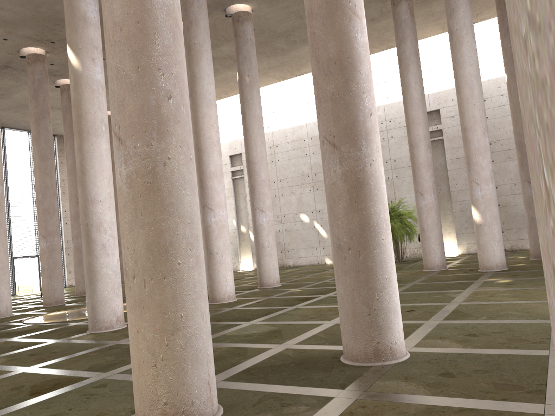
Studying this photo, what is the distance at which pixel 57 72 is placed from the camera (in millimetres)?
22398

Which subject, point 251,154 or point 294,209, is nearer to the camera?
point 251,154

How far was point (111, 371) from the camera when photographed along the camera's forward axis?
698cm

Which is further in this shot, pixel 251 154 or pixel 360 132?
pixel 251 154

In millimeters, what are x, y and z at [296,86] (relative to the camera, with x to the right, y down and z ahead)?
(1109, -7215, 28502)

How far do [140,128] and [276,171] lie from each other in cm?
2444

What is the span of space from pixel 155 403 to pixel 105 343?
18.0ft

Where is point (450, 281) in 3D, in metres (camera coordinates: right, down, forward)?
(4.80, 2.06, 13.37)

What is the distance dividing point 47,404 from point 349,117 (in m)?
5.02

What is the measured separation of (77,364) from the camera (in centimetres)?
767

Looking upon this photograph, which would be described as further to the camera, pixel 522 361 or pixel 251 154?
pixel 251 154

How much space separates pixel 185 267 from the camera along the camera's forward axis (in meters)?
4.56

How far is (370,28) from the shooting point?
21.2 m

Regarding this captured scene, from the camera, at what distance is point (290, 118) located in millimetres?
28473

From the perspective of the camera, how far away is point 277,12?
1877cm

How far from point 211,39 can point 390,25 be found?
25.7 feet

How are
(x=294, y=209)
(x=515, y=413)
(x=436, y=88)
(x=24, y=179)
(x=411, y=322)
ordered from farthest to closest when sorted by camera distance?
1. (x=24, y=179)
2. (x=294, y=209)
3. (x=436, y=88)
4. (x=411, y=322)
5. (x=515, y=413)

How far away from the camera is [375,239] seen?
19.6 feet

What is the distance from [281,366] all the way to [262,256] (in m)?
11.1

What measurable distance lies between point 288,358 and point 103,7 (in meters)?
4.87

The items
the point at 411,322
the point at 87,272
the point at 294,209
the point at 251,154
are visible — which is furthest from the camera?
the point at 294,209

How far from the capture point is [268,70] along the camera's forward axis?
25.1 meters

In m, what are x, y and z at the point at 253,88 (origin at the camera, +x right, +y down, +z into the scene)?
(-0.89, -4.44, 17.76)
